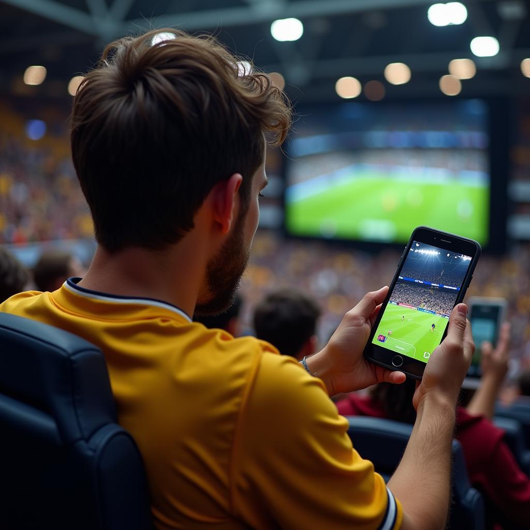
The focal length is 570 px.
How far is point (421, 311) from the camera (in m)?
1.381
